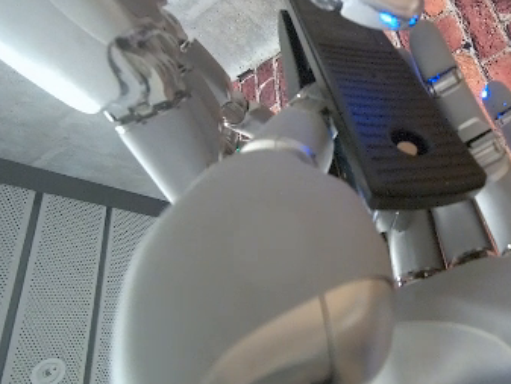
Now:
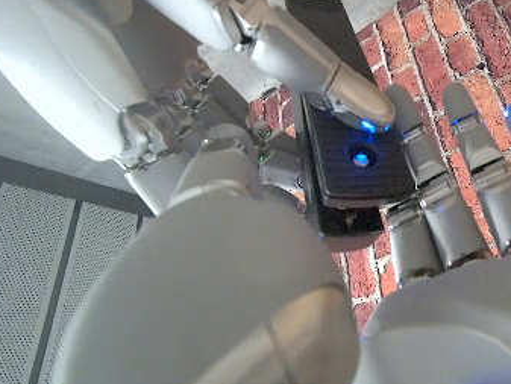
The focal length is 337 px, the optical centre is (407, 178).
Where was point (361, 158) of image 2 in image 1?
moved
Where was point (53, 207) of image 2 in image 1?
[11, 198]
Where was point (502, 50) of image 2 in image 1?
[488, 29]
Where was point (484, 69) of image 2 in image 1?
[470, 48]
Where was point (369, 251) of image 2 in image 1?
hidden
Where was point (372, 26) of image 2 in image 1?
hidden
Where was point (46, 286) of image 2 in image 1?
[5, 283]
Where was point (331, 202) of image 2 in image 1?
moved
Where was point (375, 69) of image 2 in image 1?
hidden
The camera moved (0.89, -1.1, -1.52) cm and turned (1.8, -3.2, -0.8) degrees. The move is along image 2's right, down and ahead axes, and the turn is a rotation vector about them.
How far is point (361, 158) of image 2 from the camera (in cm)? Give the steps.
In image 1: it moved, so can't triangulate
Estimated depth ≈ 14.9 cm
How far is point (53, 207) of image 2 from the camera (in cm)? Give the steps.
In image 1: (11, 198)
Lens distortion: small
Without the rotation = (11, 198) rotated by (-1.8, 3.2, 0.8) degrees = (52, 202)
Shift in y = 202 − 207 = -5 px, too small to triangulate
Estimated depth ≈ 112.2 cm
